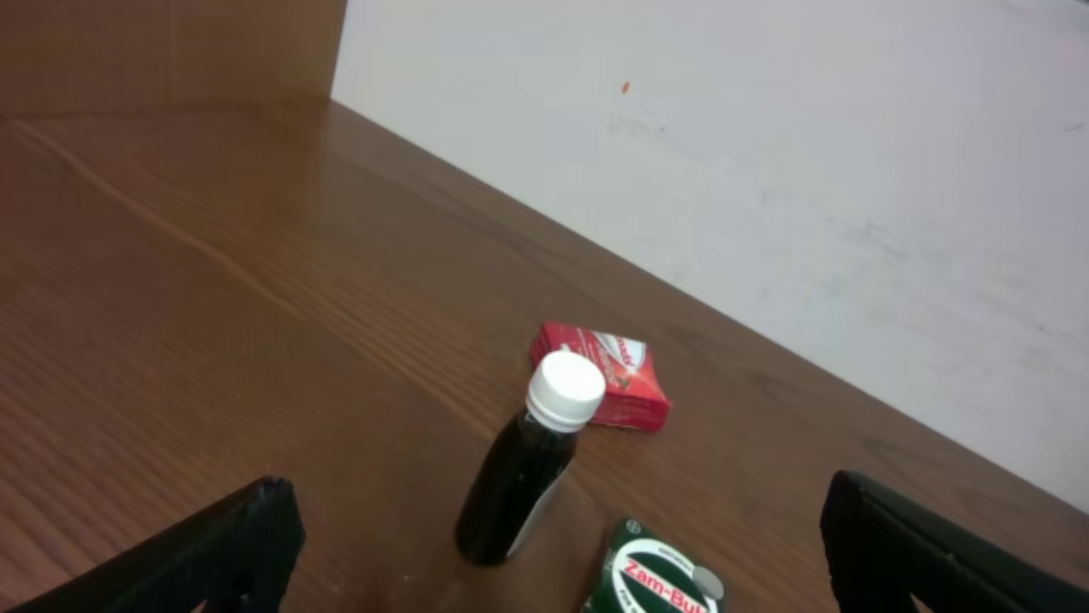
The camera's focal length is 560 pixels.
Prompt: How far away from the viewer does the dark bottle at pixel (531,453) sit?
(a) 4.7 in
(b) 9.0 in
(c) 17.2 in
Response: b

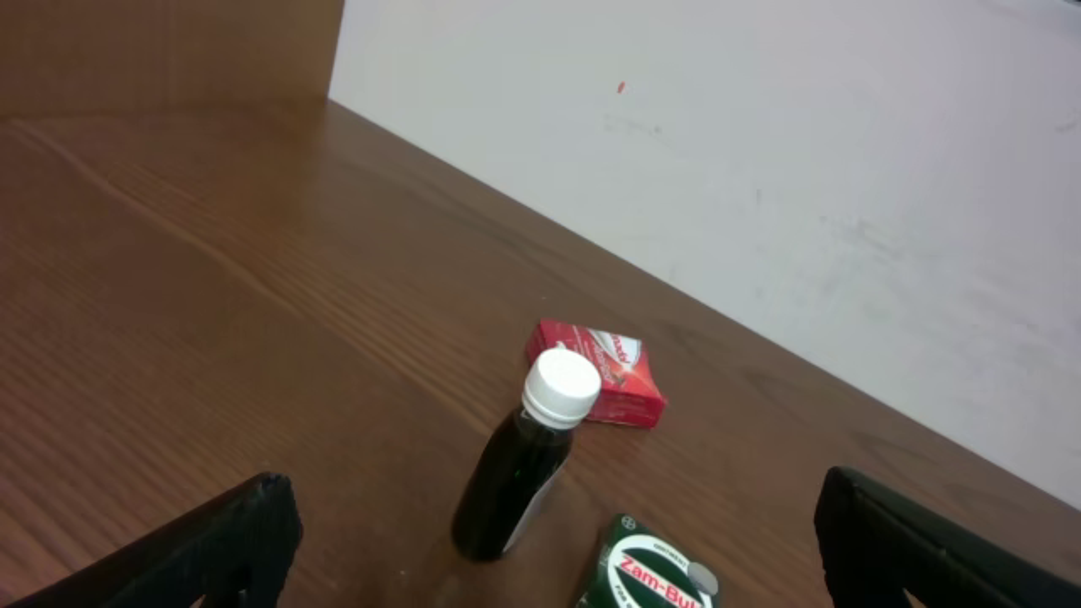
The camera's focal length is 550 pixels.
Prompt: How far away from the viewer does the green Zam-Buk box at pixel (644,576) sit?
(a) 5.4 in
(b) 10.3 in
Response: b

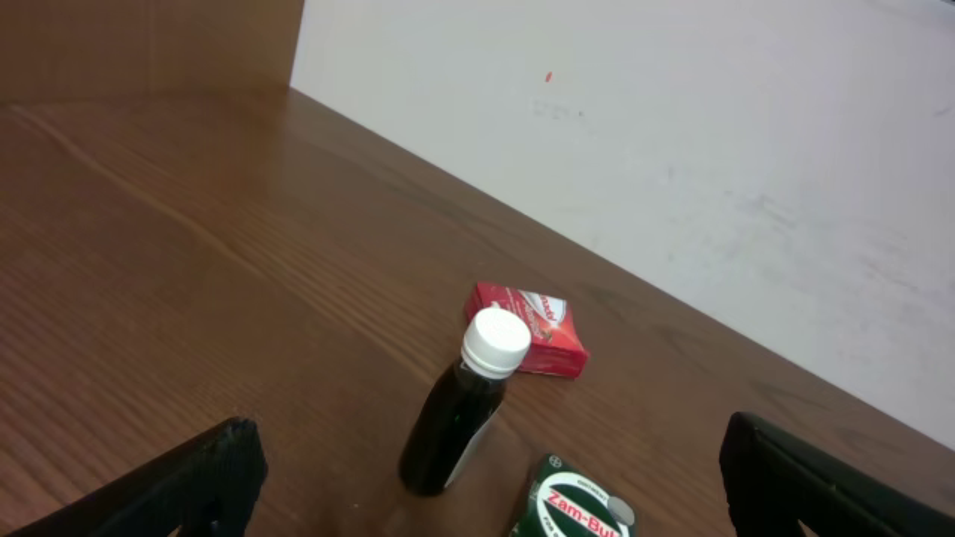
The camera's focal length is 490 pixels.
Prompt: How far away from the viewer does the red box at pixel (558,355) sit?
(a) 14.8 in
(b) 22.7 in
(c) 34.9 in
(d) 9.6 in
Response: a

